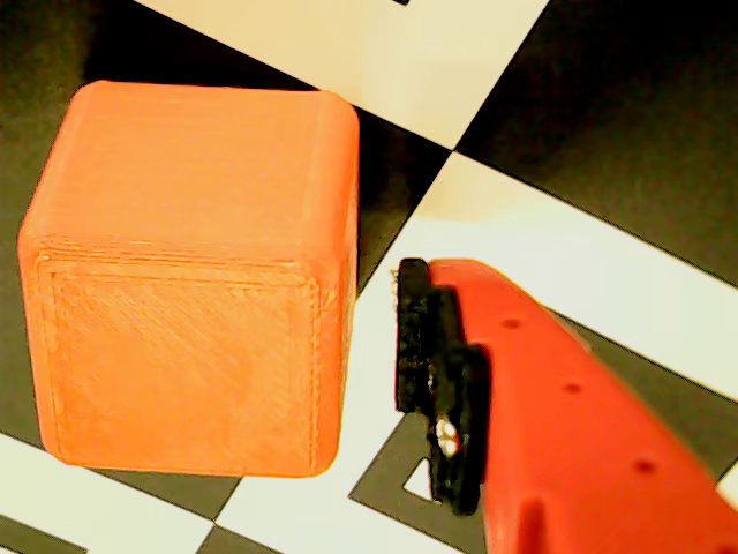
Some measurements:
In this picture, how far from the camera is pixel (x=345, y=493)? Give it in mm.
about 73 mm
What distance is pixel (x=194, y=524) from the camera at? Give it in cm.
about 7.6 cm
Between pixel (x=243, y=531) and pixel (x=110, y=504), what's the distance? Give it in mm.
about 14 mm
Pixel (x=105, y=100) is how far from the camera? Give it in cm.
about 5.1 cm
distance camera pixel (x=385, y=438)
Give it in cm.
about 7.0 cm
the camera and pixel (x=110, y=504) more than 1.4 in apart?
yep
